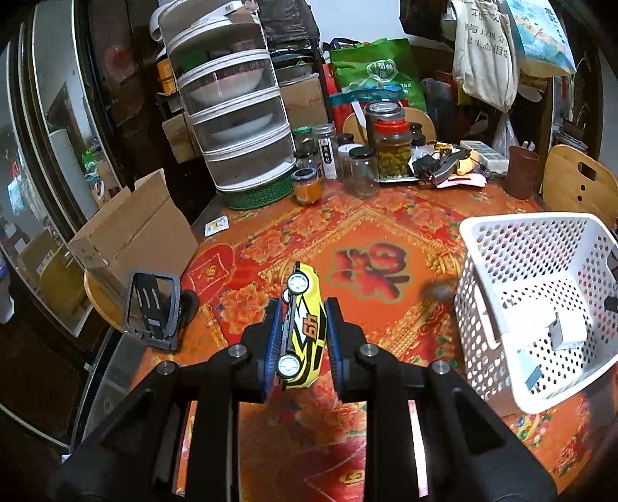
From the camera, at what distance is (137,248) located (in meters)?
0.341

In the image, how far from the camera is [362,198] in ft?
1.757

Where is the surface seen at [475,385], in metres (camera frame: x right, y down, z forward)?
(0.177, 0.146, 0.160)

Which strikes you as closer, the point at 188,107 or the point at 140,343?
the point at 140,343

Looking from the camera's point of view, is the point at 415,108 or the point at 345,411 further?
the point at 415,108

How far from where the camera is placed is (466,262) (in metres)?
0.215

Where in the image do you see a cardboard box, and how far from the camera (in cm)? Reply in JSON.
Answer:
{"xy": [135, 235], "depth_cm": 33.9}

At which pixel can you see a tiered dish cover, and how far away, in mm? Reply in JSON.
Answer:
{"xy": [235, 116], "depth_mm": 479}

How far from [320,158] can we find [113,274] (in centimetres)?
51.7

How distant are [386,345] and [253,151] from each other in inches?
19.07

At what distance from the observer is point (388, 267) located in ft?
1.190

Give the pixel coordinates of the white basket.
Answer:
(540, 308)

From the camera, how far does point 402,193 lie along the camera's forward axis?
515 millimetres

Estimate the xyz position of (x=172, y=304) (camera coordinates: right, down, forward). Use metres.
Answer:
(-0.200, 0.096, 0.317)

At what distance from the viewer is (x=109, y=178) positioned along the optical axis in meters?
1.171

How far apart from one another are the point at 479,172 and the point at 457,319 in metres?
0.449

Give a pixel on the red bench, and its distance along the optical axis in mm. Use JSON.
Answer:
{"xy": [367, 239], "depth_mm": 423}

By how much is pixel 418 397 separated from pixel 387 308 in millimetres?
264

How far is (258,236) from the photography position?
0.508 meters

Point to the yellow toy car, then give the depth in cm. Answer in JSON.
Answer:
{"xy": [303, 328], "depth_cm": 9.8}

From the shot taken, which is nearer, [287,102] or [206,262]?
[206,262]

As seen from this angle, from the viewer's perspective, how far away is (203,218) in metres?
0.634

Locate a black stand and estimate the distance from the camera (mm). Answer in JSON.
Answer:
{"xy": [154, 308], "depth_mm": 314}
